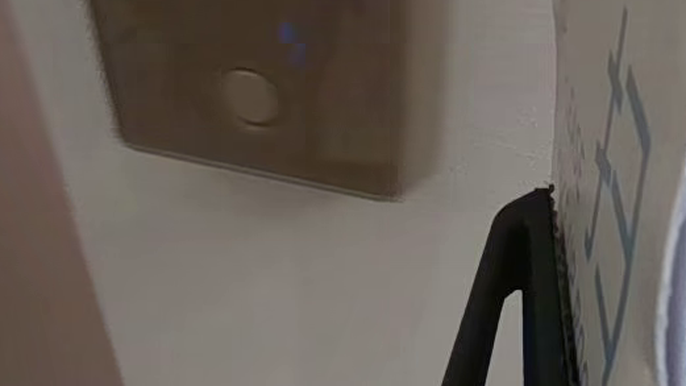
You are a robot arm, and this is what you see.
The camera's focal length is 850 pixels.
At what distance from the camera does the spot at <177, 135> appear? I'd say 8.5 in.
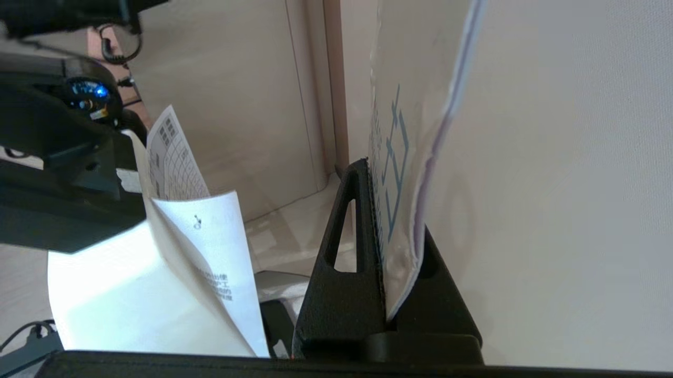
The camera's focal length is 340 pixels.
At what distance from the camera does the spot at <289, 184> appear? I'd say 45.6 in.
